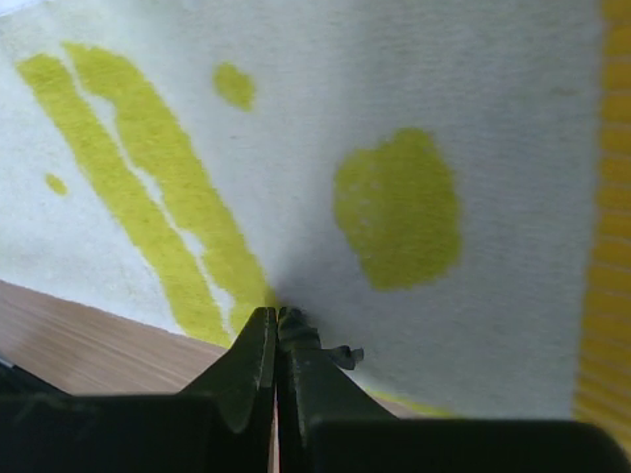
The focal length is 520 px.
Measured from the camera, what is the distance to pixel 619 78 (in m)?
0.073

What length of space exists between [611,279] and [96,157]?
133 millimetres

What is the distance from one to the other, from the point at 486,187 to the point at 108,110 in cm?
9.6

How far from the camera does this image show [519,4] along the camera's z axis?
0.074 meters

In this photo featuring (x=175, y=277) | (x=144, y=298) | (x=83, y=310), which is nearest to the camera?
(x=175, y=277)

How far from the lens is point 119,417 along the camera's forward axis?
33mm

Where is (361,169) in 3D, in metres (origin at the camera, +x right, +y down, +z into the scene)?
(0.009, -0.013, 0.102)

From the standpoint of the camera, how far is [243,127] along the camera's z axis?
11.2 cm

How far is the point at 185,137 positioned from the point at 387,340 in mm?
71

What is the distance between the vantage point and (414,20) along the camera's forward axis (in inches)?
3.18

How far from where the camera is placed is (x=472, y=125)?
0.284ft

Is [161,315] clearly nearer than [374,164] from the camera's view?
No

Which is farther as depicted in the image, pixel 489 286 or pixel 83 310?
pixel 83 310

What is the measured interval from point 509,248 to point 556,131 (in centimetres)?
2.5

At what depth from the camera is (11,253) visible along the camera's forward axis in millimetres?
244

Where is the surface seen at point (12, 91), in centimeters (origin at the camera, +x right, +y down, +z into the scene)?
(-9.1, -4.4, 15.1)

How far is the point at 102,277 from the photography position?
204mm

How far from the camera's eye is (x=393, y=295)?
120mm

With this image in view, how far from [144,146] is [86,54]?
26 mm

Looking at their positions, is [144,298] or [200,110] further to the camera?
[144,298]

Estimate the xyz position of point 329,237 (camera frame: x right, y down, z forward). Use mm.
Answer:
(3, 0, 119)

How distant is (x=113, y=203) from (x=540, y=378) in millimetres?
130

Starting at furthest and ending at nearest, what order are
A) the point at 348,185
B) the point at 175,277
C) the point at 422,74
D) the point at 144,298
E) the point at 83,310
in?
1. the point at 83,310
2. the point at 144,298
3. the point at 175,277
4. the point at 348,185
5. the point at 422,74
